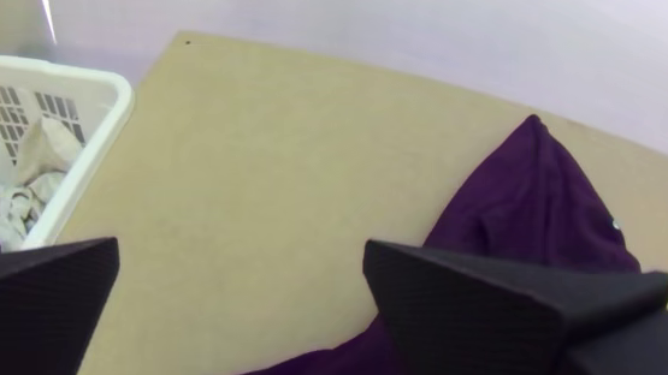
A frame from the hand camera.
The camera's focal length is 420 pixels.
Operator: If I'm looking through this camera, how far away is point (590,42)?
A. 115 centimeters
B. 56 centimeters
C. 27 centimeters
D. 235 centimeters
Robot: B. 56 centimeters
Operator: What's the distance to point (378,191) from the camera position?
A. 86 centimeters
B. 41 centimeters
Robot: B. 41 centimeters
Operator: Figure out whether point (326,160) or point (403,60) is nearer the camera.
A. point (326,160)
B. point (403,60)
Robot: A. point (326,160)
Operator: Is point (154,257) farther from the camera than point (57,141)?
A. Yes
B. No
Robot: B. No
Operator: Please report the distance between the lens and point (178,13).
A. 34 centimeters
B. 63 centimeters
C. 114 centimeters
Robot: B. 63 centimeters
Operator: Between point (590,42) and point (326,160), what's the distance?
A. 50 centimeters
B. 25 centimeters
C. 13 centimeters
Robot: A. 50 centimeters
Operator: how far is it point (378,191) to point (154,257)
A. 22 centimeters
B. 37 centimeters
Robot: A. 22 centimeters
